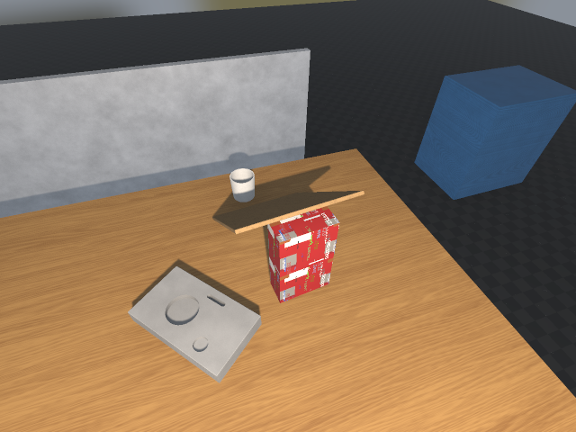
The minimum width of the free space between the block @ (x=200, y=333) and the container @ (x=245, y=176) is 0.168 m.
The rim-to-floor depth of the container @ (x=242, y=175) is 0.040 m.
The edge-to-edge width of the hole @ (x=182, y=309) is 0.041 m.
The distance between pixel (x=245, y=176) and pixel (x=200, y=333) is 0.289 m.
